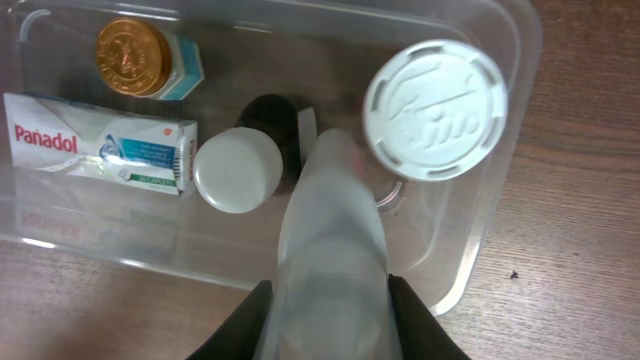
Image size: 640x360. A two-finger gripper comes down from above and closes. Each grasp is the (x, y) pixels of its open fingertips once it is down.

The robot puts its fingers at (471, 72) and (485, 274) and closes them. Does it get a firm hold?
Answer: No

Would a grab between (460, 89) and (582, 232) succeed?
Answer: No

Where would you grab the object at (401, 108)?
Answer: [[392, 186], [438, 17]]

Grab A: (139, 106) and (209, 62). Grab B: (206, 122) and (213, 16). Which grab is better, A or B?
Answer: A

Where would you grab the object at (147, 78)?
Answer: [[160, 114], [163, 9]]

